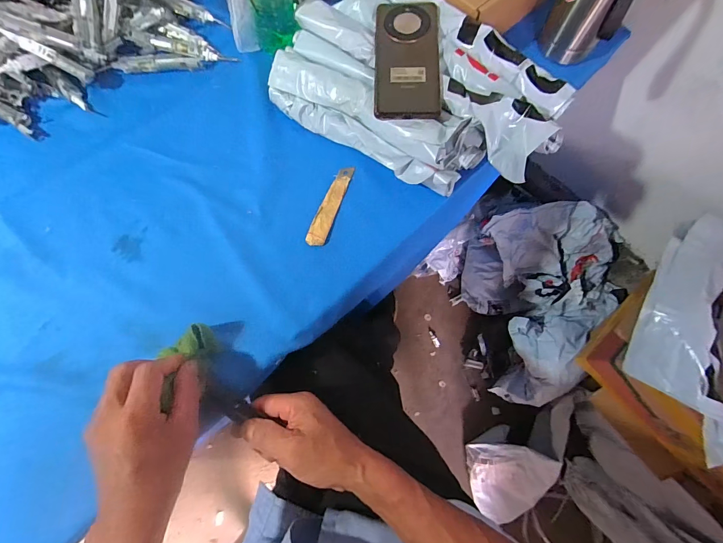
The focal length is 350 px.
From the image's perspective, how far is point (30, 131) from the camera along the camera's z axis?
1.493 feet

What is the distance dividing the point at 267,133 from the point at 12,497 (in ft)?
1.549

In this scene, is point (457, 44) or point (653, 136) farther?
point (653, 136)

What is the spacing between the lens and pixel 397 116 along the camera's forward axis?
1.313 feet

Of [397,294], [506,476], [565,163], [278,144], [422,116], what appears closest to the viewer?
[422,116]

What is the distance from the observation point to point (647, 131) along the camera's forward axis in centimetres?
61.3

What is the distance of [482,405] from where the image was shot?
952 mm

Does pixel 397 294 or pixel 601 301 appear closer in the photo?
pixel 601 301

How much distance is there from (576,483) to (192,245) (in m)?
1.003

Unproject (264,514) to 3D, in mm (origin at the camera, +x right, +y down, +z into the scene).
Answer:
(-120, 300, 437)

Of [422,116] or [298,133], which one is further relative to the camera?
[298,133]

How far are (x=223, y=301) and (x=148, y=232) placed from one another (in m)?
0.128

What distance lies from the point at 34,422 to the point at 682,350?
29.76 inches

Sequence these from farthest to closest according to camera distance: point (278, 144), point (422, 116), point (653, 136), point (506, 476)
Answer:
point (506, 476), point (653, 136), point (278, 144), point (422, 116)

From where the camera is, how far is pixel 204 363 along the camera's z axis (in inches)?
14.37

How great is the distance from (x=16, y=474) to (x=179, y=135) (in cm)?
40.9

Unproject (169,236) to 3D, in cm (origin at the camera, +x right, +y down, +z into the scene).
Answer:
(-23.0, -4.2, 42.6)

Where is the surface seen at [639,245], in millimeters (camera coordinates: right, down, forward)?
(630, -59, 784)

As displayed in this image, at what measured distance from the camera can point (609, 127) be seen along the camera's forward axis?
2.169 ft

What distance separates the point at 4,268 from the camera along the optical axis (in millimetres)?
414

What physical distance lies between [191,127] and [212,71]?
0.091 m

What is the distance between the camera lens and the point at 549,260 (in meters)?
0.823

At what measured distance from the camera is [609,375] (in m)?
0.639
